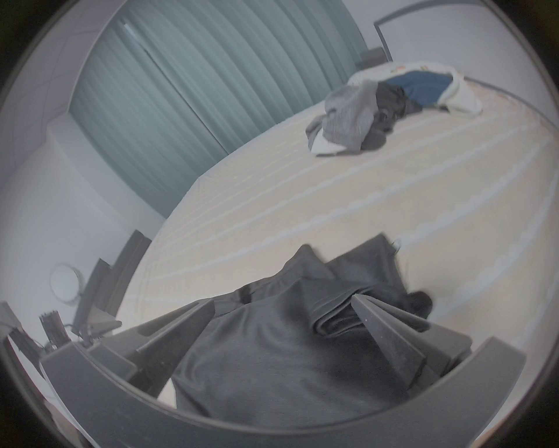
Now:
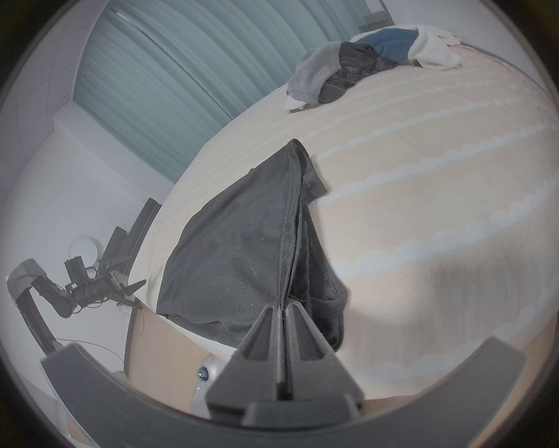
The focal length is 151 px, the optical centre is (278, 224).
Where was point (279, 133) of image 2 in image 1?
[316, 184]
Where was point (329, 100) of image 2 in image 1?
[372, 148]
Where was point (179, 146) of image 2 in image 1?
[171, 178]
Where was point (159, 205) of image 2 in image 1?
[146, 239]
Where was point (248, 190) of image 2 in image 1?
[319, 290]
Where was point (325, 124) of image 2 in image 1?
[389, 184]
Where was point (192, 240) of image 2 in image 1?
[218, 350]
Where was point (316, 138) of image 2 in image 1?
[387, 206]
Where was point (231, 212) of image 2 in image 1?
[292, 326]
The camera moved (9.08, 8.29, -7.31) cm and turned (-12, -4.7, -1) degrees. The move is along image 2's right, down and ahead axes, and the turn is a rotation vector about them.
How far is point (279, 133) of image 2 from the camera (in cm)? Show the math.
In image 1: (316, 184)
Lens distortion: too large to triangulate
Estimated depth ~ 31.5 cm
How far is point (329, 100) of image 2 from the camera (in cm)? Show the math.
In image 1: (372, 148)
Lens distortion: too large to triangulate
Estimated depth ~ 26.5 cm
